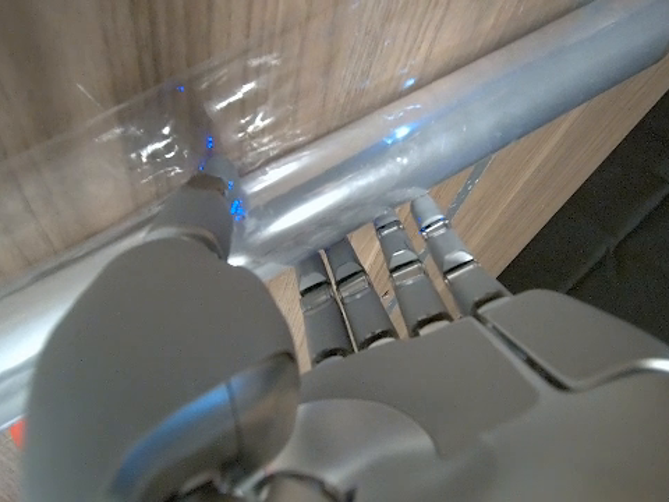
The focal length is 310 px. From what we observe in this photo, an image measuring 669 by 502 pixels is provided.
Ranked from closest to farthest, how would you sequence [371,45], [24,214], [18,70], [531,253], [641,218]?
[18,70] → [24,214] → [371,45] → [641,218] → [531,253]

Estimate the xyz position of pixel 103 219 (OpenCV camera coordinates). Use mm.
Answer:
(-98, -12, 133)

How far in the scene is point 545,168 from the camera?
0.32m

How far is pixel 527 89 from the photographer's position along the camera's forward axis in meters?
0.16

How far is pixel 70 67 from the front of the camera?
0.322 ft

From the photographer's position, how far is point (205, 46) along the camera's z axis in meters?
0.11

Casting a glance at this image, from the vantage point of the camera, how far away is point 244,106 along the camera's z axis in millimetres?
132

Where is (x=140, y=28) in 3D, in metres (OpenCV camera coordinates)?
(-0.062, -0.065, 0.100)

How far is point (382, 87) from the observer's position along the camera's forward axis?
159 mm

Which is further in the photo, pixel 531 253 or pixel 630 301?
pixel 531 253

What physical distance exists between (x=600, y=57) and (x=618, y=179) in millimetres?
297

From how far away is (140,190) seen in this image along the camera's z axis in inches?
5.22

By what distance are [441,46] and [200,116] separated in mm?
123

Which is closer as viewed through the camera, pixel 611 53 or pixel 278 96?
pixel 278 96

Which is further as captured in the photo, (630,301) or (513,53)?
(630,301)

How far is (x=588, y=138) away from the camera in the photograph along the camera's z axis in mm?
326

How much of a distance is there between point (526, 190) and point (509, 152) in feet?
0.31

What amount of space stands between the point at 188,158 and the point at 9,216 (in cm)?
6.6

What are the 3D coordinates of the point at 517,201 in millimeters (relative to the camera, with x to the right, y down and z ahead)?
(204, -50, 345)

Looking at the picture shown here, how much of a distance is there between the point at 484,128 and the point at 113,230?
0.18 meters

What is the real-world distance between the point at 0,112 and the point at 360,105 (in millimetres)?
134

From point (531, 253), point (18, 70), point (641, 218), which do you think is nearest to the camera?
point (18, 70)

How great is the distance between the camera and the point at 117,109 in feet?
0.36
